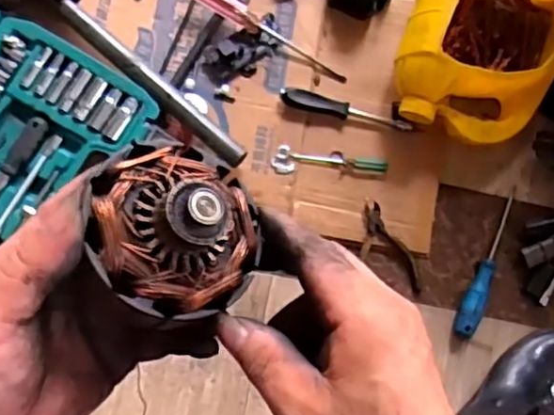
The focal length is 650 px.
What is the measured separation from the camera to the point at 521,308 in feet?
2.504

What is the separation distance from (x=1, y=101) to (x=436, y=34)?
475 mm

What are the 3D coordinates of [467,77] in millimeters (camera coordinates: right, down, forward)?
(206, -139, 695)

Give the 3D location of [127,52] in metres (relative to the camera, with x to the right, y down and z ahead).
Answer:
(-0.162, -0.169, 0.747)

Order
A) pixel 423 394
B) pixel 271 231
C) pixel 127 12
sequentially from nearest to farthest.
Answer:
pixel 423 394, pixel 271 231, pixel 127 12

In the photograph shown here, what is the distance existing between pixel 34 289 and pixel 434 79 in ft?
1.766

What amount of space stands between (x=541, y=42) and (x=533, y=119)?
92mm

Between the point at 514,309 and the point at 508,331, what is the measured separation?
0.030 m

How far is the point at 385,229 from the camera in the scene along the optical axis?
0.757m

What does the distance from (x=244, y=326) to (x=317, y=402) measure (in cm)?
4.9

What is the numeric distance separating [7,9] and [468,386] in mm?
673

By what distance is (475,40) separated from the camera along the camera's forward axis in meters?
0.764

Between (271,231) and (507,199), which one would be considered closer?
(271,231)

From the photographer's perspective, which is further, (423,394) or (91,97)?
(91,97)

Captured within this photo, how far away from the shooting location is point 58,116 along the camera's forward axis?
74.3cm

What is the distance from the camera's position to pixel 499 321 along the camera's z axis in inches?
29.77

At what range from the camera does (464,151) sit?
77.1 centimetres

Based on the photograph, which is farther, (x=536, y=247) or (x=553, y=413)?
(x=536, y=247)

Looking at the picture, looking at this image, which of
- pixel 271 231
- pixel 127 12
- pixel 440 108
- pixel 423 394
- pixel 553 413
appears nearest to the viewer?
pixel 423 394

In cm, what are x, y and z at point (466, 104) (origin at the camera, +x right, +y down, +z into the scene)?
(24.3, -13.0, 82.1)

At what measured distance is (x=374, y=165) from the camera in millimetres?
764

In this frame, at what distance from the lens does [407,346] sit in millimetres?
250

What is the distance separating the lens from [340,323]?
0.254 meters
